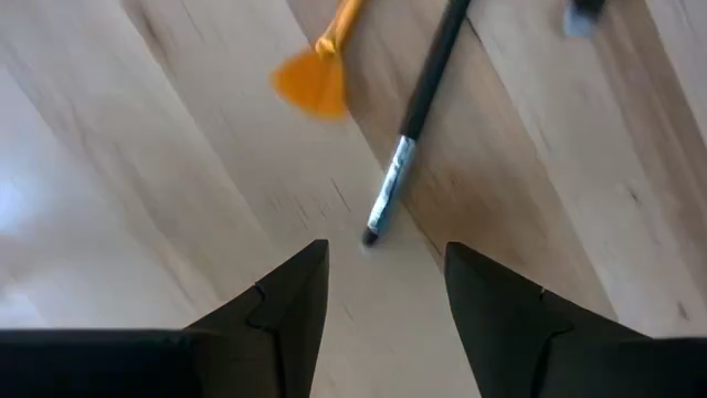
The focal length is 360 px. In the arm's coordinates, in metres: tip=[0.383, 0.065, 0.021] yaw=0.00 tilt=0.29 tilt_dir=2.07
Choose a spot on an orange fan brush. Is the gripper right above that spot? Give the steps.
Orange fan brush: pixel (314, 82)
Where the gripper would land: (390, 257)
Gap right in the picture: about -0.023 m
Gap up in the picture: about 0.056 m
Picture right, in the arm's axes = (cos(yaw), sin(yaw)) = (cos(0.00), sin(0.00)) = (1.000, 0.000)
Picture up, in the arm's axes = (-sin(yaw), cos(yaw)) = (0.000, 1.000)
Move = gap right * picture right + gap up * picture up = -0.023 * (1.000, 0.000) + 0.056 * (0.000, 1.000) = (-0.023, 0.056) m
New position = tip + move = (0.383, 0.065) + (-0.023, 0.056) = (0.360, 0.121) m
Distance to move = sqrt((-0.023)^2 + 0.056^2) = 0.061 m
Lined up (within 0.02 m)? 0.061 >= 0.02, so no
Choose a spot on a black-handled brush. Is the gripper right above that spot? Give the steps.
Black-handled brush: pixel (411, 122)
Where the gripper would land: (390, 257)
Gap right in the picture: about 0.007 m
Gap up in the picture: about 0.044 m
Picture right, in the arm's axes = (cos(yaw), sin(yaw)) = (cos(0.00), sin(0.00)) = (1.000, 0.000)
Picture up, in the arm's axes = (-sin(yaw), cos(yaw)) = (0.000, 1.000)
Move = gap right * picture right + gap up * picture up = 0.007 * (1.000, 0.000) + 0.044 * (0.000, 1.000) = (0.007, 0.044) m
New position = tip + move = (0.383, 0.065) + (0.007, 0.044) = (0.390, 0.109) m
Distance to move = sqrt(0.007^2 + 0.044^2) = 0.045 m
Lined up (within 0.02 m)? 0.045 >= 0.02, so no
